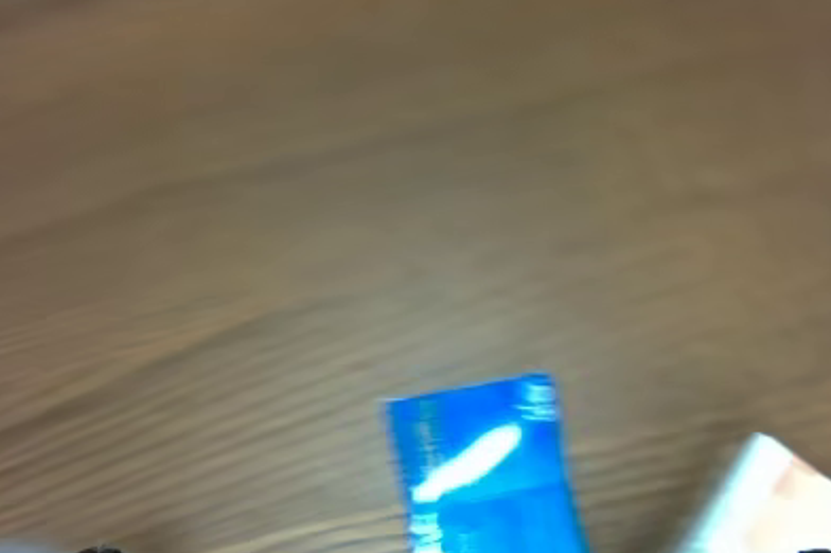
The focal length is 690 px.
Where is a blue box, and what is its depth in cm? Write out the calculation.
Pixel: (492, 528)
Endpoints: (410, 518), (568, 486)
Apparent size = sqrt((568 - 410)**2 + (518 - 486)**2) = 161 px
Actual size ~ 7.7 cm
Depth = focal length * actual size / apparent size = 690 * 7.7 / 161 = 33.0 cm
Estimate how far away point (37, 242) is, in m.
0.414
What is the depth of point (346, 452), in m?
0.370
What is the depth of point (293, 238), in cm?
40.4
